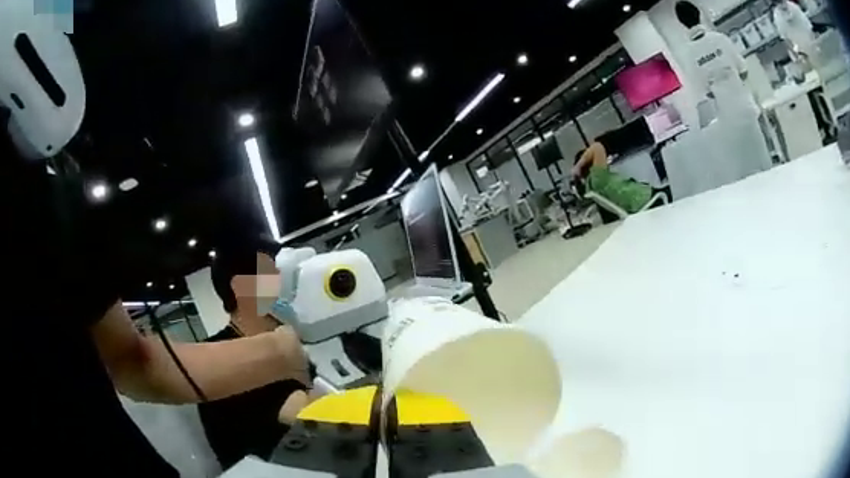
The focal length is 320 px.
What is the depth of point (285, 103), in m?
2.669
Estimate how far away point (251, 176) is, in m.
3.573
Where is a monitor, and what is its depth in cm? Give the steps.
Position in the image: (425, 213)
Edge pixels: (418, 180), (438, 282)
Span in pixels = √((438 − 418)² + (282 − 180)²) = 104 px
Physical span ≈ 23.8 cm
Depth = focal length × physical span ÷ span in pixels = 320 × 23.8 ÷ 104 = 73.2 cm
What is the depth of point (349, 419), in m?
0.082
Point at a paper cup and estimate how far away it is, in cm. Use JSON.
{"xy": [493, 367], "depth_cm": 10.0}
